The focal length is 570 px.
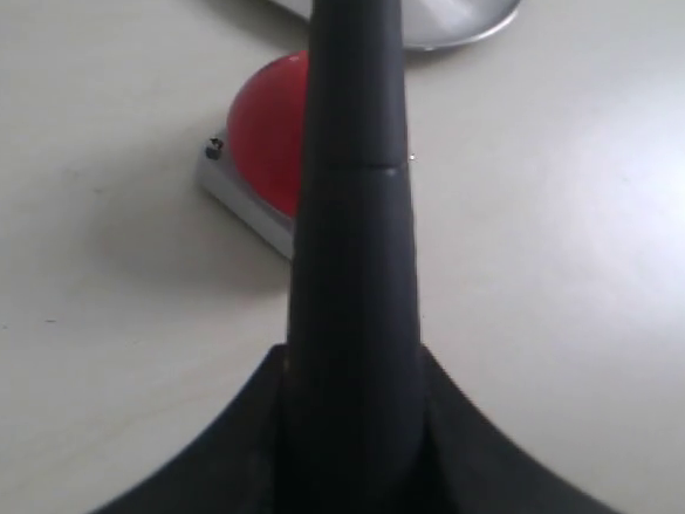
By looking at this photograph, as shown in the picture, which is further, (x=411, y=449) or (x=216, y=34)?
(x=216, y=34)

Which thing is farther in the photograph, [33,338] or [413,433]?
[33,338]

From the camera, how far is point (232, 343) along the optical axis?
272 mm

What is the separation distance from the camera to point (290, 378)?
0.281 feet

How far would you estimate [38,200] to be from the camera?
10.98 inches

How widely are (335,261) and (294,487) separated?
0.03 metres

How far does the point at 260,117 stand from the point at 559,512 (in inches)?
8.52

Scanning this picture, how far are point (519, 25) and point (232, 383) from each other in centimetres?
33.2

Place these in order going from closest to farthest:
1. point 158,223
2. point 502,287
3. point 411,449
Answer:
point 411,449 < point 158,223 < point 502,287

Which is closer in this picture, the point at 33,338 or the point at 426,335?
the point at 33,338

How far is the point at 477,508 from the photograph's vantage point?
64 mm

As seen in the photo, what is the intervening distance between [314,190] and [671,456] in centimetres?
29.9

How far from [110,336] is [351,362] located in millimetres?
209

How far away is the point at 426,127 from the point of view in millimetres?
359

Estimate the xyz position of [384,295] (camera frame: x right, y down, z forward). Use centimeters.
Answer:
(0.6, 0.6, 8.3)

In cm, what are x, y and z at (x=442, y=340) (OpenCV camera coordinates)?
(5.1, 4.3, 29.9)

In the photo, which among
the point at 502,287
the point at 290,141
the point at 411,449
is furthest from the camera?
the point at 502,287

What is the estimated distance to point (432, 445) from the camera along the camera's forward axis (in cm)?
7.8

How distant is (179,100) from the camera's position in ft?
1.07

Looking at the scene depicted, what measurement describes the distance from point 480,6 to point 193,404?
33.7 centimetres

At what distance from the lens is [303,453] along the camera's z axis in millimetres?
78

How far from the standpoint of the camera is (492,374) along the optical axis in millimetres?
298

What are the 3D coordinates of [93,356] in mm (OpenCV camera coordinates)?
(-108, 43, 255)
